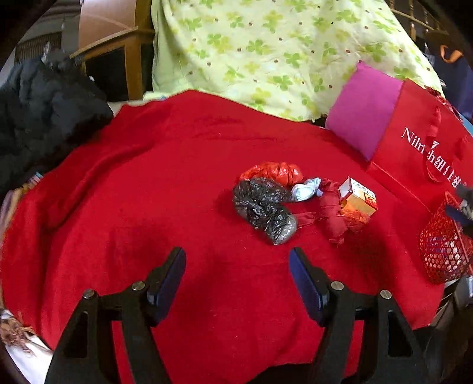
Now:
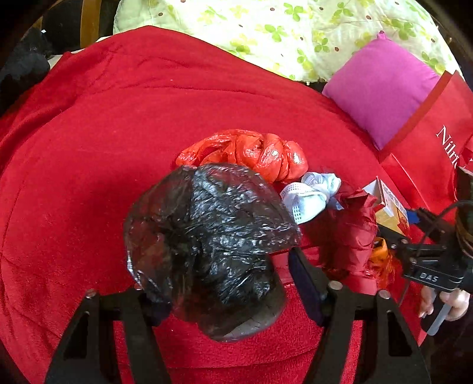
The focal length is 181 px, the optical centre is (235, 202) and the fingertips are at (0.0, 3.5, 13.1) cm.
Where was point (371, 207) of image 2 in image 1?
[335, 187]
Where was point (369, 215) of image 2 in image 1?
[334, 191]
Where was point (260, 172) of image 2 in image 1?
[279, 180]
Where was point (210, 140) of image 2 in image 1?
[254, 169]
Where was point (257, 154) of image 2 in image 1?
[276, 172]
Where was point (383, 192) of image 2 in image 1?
[352, 184]
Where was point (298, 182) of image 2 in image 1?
[299, 183]
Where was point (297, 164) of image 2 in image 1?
[296, 175]
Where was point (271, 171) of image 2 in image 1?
[284, 179]
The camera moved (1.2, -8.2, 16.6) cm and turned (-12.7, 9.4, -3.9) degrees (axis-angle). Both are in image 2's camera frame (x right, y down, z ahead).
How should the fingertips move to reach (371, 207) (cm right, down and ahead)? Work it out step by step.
Match in image 1: (335, 187)
Lens distortion: too large to triangulate
Depth by eye ≈ 12.2 cm
Right of the camera ≈ 11.5 cm
Down from the camera ≈ 0.4 cm
From the fingertips = (right, down, depth) - fingertips = (11.5, 0.4, 12.2) - (0.0, 3.5, 13.1) = (11.5, -3.1, -0.9) cm
Between the fingers? no
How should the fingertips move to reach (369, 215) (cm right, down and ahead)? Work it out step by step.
Match in image 1: (334, 191)
Lens distortion: too large to triangulate
Depth by eye ≈ 11.8 cm
Right of the camera ≈ 10.9 cm
Down from the camera ≈ 1.1 cm
From the fingertips = (right, down, depth) - fingertips = (10.9, 1.1, 11.8) - (0.0, 3.5, 13.1) = (10.9, -2.4, -1.3) cm
Between the fingers? no
